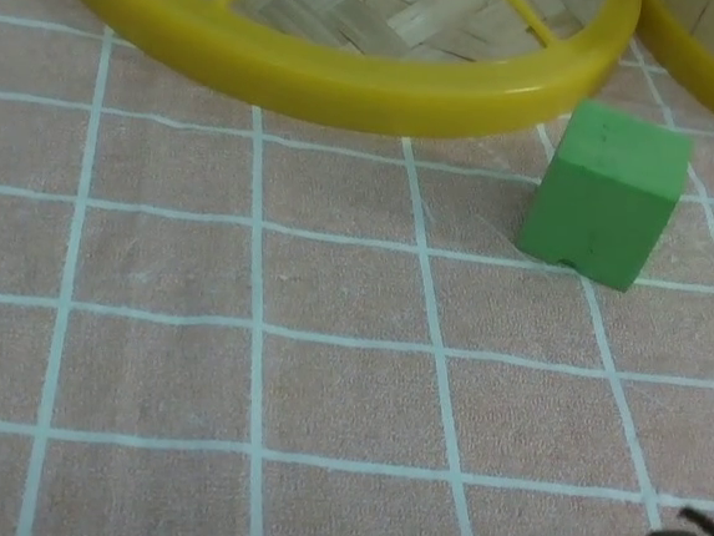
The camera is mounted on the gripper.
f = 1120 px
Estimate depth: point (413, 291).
approx. 12.2 inches

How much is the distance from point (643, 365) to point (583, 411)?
approx. 1.1 inches

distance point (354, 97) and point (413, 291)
approx. 2.9 inches

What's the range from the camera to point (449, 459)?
approx. 10.6 inches

